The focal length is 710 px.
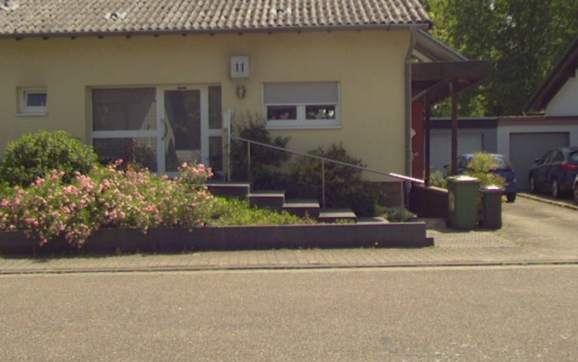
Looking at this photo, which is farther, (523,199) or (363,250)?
(523,199)

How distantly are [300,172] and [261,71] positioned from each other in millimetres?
2236

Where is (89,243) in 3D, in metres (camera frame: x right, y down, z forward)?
(-3.14, 0.96, 11.05)

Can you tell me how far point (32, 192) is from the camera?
1139 cm

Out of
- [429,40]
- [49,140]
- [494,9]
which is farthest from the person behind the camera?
[494,9]

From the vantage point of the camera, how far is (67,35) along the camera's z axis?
46.5 ft

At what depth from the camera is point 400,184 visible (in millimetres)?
15053

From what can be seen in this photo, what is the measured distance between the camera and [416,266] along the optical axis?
9.71 meters

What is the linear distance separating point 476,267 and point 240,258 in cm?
329

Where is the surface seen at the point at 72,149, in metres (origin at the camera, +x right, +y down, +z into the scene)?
(-3.90, -0.55, 12.63)

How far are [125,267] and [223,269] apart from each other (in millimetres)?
1375

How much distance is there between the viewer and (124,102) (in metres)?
15.5

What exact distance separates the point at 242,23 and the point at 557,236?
7.15 m

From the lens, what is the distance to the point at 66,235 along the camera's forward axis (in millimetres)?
10685

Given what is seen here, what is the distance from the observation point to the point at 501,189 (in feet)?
47.4

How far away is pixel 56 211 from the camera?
10513 mm

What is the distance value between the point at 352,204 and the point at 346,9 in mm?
4185

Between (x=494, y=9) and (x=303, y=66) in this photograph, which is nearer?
(x=303, y=66)

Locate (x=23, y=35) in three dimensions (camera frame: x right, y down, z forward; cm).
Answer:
(-544, -289, 1423)

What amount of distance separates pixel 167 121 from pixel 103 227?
4.44 m

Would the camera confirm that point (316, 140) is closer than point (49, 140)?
No

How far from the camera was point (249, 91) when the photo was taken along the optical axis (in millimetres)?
14930

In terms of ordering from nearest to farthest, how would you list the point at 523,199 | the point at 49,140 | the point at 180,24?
the point at 49,140, the point at 180,24, the point at 523,199
